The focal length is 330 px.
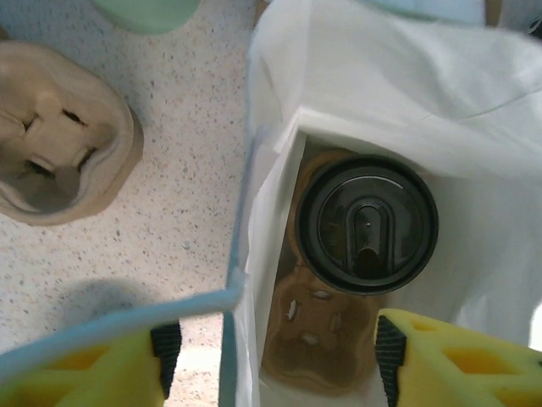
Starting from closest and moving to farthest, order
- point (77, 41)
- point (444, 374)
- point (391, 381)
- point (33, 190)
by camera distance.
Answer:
point (444, 374), point (391, 381), point (33, 190), point (77, 41)

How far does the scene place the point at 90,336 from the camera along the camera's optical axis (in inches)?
2.85

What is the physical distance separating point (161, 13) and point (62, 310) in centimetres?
27.9

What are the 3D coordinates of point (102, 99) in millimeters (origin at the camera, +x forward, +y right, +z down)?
(217, -111, -68)

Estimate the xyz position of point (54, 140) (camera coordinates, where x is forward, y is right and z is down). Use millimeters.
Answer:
(245, -162, -47)

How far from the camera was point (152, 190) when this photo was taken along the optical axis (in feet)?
1.011

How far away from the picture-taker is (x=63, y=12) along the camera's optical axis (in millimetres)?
287

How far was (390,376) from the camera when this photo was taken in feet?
0.270

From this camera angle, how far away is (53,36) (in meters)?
0.287

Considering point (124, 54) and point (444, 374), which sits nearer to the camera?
point (444, 374)

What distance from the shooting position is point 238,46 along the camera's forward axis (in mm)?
311

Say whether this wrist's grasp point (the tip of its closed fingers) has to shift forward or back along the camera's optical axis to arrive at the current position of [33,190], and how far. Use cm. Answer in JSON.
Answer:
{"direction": "forward", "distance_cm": 12.8}

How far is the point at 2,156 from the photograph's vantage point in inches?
9.01

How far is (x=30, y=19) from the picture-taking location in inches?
11.19

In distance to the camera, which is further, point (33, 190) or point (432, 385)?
point (33, 190)

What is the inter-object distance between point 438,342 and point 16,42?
27.1 cm

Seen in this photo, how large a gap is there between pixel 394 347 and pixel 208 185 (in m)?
0.258

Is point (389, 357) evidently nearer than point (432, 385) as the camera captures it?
No

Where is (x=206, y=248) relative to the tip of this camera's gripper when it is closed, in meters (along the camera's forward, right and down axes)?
(0.226, -0.064, 0.010)

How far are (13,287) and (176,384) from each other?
176mm

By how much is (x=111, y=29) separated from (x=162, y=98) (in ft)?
0.244

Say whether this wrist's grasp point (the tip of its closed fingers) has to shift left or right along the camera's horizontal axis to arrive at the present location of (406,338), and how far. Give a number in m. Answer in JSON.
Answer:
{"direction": "right", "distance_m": 0.029}

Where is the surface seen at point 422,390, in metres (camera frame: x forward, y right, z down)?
(0.065, 0.030, 0.037)

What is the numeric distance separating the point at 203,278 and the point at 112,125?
6.46 inches

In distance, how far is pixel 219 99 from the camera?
1.022 ft

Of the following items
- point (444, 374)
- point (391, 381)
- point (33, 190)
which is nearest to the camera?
point (444, 374)

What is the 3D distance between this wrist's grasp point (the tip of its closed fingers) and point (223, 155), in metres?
0.241
